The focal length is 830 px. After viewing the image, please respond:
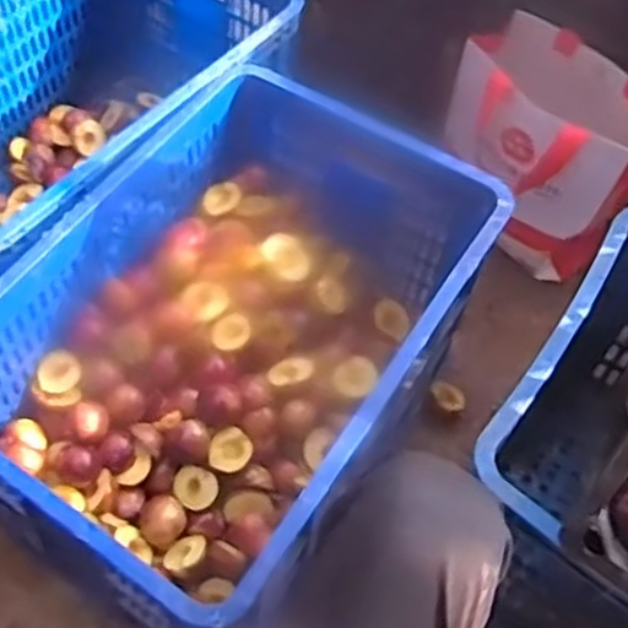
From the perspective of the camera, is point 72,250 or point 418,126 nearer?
point 72,250

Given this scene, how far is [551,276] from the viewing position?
1.130 meters

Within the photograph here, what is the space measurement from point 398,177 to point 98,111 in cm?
53.8

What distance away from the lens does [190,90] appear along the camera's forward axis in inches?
36.80

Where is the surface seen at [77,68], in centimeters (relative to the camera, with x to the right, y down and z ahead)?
(-37.1, -38.7, 127.3)

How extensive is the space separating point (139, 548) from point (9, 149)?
0.679m

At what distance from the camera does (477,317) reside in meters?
1.154

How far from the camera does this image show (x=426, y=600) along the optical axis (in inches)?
20.17

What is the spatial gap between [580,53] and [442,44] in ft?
0.737

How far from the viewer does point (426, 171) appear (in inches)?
38.66

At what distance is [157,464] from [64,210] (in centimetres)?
29.2

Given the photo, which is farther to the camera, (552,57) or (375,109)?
(375,109)

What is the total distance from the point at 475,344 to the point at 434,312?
38.1 cm

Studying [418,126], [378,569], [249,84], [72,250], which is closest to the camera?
[378,569]

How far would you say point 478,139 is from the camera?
3.392ft

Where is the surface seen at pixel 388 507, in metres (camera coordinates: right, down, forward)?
(0.045, 0.118, 0.511)

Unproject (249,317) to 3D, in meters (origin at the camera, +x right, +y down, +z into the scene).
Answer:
(-0.073, 0.003, 0.933)

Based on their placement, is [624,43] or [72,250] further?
[624,43]

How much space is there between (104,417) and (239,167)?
0.364m

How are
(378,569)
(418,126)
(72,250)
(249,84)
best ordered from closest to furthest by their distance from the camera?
(378,569)
(72,250)
(249,84)
(418,126)

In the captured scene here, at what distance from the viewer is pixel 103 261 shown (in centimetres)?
90.9

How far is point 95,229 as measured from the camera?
0.870 m

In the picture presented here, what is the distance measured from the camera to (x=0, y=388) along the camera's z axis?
0.827 meters
